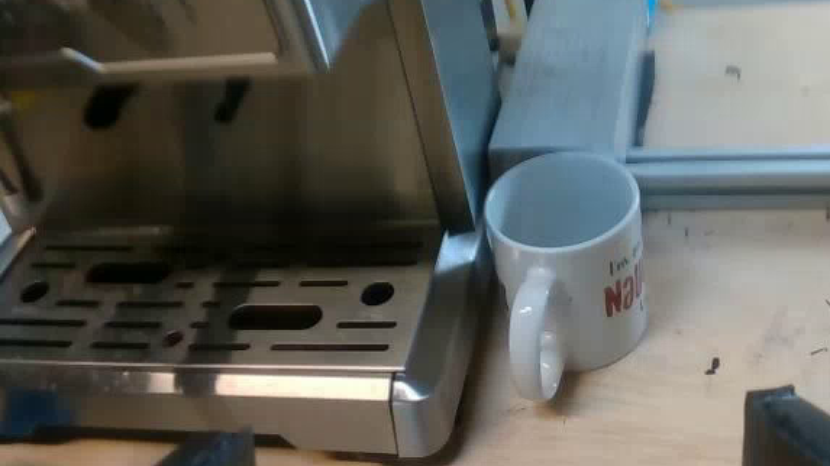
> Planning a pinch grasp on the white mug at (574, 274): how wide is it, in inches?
The white mug at (574, 274) is roughly 3 inches across.
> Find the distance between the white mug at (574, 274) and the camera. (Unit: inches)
Along the camera's viewing axis, the white mug at (574, 274) is 17 inches out.
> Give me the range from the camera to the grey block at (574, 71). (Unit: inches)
From the viewpoint of this photo, the grey block at (574, 71) is 23 inches away.
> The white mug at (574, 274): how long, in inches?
Along its longest axis, the white mug at (574, 274) measures 5 inches.
